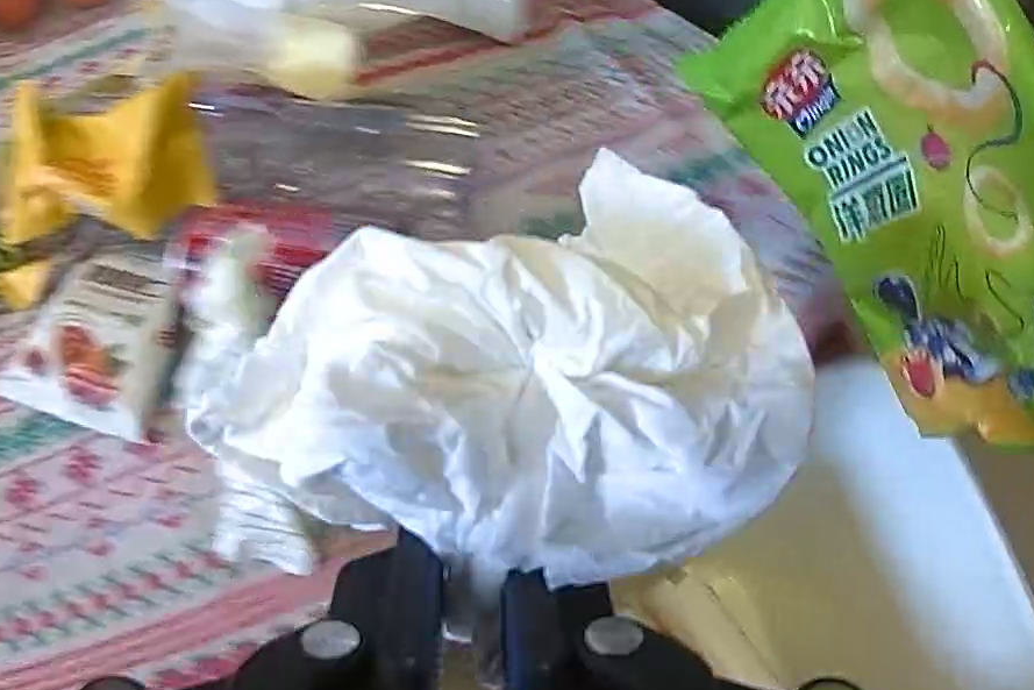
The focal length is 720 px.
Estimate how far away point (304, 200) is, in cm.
27.9
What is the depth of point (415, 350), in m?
0.089
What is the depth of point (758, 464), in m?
0.089
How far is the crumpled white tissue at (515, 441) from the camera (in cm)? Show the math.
True size ~ 4.7 cm
Opposite edges: (451, 241), (562, 585)
Size in the image = sqrt((562 - 451)**2 + (585 - 241)**2) = 361 px
Depth = focal length * true size / size in the image = 720 * 4.7 / 361 = 9.4 cm
